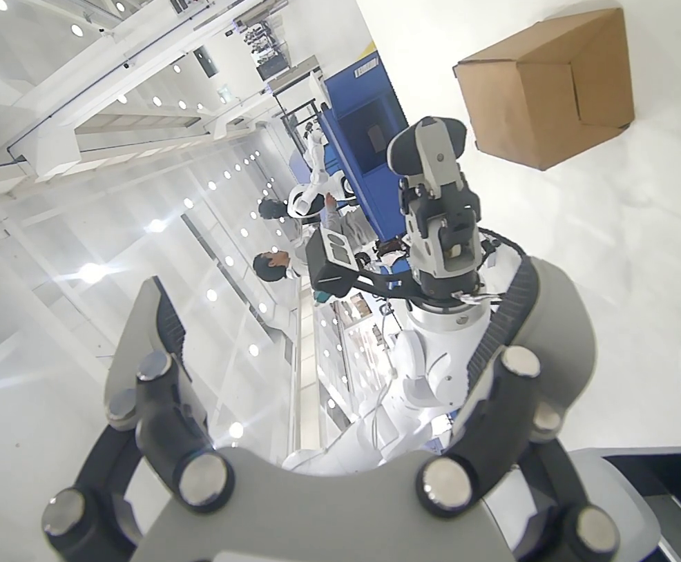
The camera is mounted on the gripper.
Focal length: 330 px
Input: Estimate the camera's range to the spot at pixel (419,427). Report lengths in meters.
Output: 0.39
Input: Camera-to-spot at pixel (490,139) range, in meters?
Output: 0.27
Input: Which is at less depth: the spot at pixel (65,435) or the spot at pixel (264,169)?
Output: spot at pixel (65,435)
Input: What distance is the spot at pixel (509,186) from the camera at, in meters?
Output: 0.46
